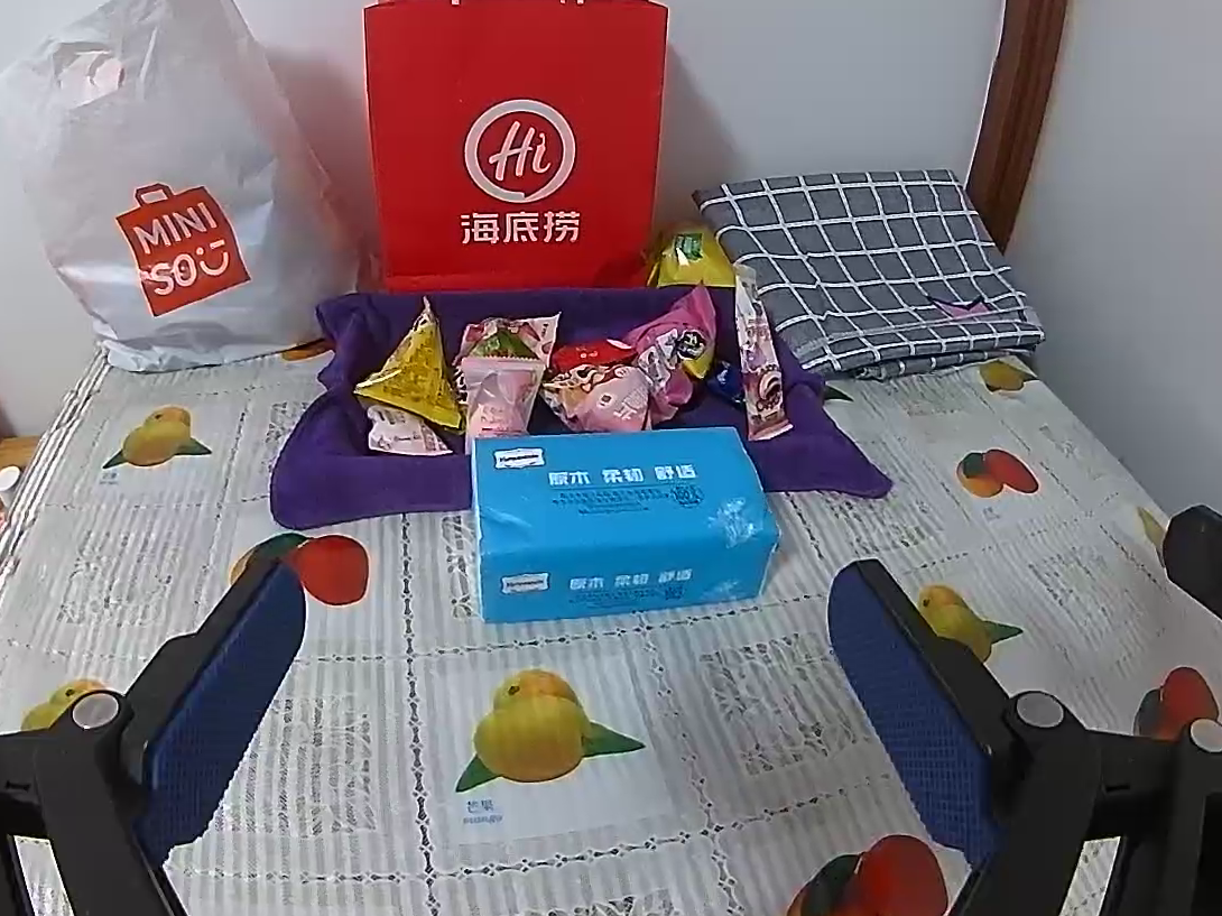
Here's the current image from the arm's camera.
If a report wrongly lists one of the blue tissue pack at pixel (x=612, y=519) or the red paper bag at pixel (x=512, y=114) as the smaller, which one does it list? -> the red paper bag
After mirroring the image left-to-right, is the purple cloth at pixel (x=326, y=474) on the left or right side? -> right
